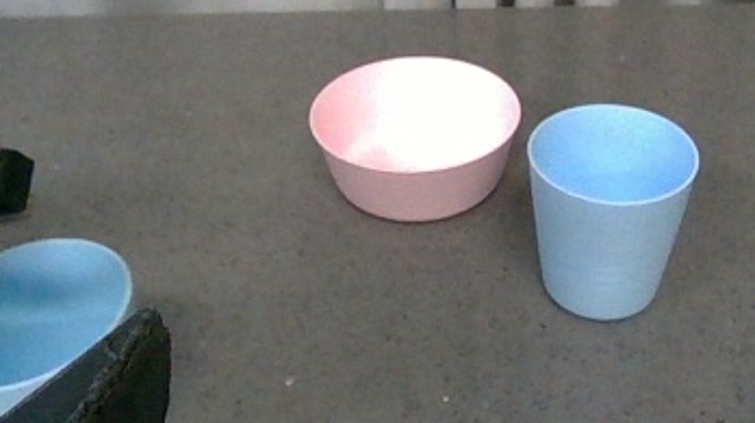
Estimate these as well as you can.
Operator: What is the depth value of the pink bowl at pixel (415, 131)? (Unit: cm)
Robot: 55.3 cm
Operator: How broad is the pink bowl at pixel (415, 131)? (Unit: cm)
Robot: 11.3 cm
